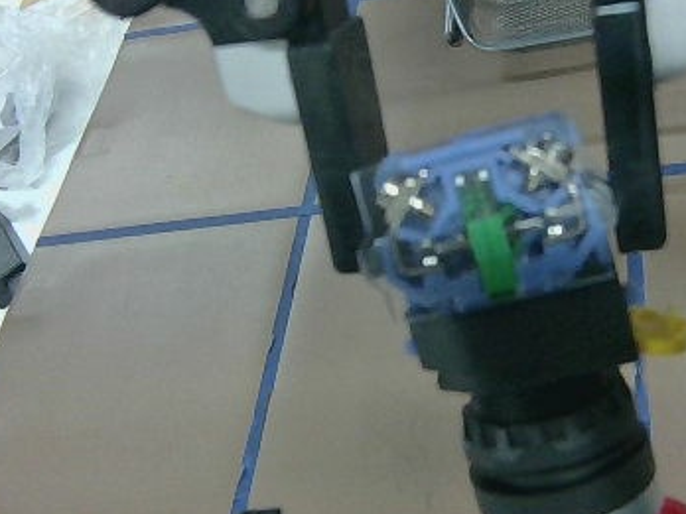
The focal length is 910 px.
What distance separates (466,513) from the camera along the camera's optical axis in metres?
0.508

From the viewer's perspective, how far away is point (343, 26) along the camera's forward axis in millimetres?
147

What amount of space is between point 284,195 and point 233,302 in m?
0.093

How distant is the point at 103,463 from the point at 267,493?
0.125m

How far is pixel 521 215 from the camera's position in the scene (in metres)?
0.130

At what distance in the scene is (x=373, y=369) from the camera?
0.583 meters

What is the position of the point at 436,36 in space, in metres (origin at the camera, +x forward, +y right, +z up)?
(0.737, 0.076, 0.181)

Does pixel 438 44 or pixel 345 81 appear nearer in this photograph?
pixel 345 81

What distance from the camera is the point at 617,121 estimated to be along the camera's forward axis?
12.9 centimetres

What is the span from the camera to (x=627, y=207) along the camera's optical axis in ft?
0.443

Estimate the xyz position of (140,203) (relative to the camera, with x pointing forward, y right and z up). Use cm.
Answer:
(75.3, -16.0, 4.3)

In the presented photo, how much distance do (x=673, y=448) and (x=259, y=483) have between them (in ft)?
0.805

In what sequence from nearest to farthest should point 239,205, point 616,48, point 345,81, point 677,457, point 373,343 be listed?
1. point 616,48
2. point 345,81
3. point 677,457
4. point 373,343
5. point 239,205

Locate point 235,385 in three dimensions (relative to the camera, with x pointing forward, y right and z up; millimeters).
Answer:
(618, -69, -84)

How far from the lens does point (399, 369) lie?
576mm

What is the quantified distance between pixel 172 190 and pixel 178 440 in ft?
0.730

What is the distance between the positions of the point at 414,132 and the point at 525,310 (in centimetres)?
56.1

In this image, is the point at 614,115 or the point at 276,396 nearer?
the point at 614,115

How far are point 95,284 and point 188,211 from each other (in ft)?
0.285

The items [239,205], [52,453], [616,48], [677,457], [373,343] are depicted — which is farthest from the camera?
[239,205]

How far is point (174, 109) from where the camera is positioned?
80.8 centimetres

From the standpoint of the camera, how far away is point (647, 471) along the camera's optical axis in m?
0.145

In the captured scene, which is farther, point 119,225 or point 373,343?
point 119,225
